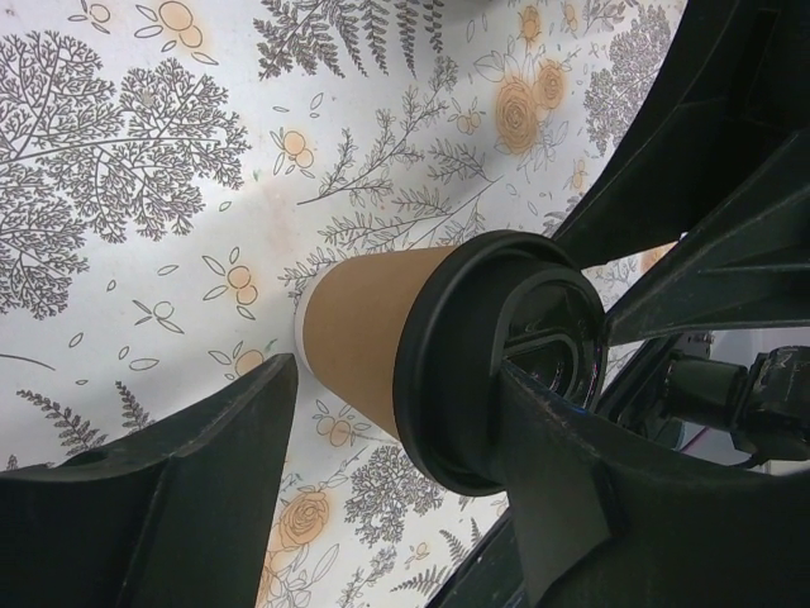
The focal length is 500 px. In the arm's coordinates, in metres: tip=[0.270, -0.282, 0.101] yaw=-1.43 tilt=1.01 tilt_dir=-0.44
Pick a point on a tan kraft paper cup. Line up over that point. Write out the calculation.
Tan kraft paper cup: pixel (352, 310)
Going straight down, the gripper lands at: (390, 368)
Gap right in the image ≈ 0.006 m (as if seen from straight overhead; perspective puts the point's pixel left of the landing spot)
Gap up in the image ≈ 0.015 m
Image right, in the arm's axes = (cos(yaw), sin(yaw)) = (cos(-1.43), sin(-1.43)) = (0.140, -0.990)
Image up, in the arm's axes = (-sin(yaw), cos(yaw)) = (0.990, 0.140)
Move = gap right × image right + gap up × image up = 0.006 × (0.140, -0.990) + 0.015 × (0.990, 0.140) = (0.016, -0.004) m
New position = tip + move = (0.270, -0.282) + (0.016, -0.004) = (0.286, -0.286) m
Distance to move = √(0.016² + (-0.004)²) = 0.016 m
Lined up already (within 0.02 m)? 0.016 < 0.02, so yes
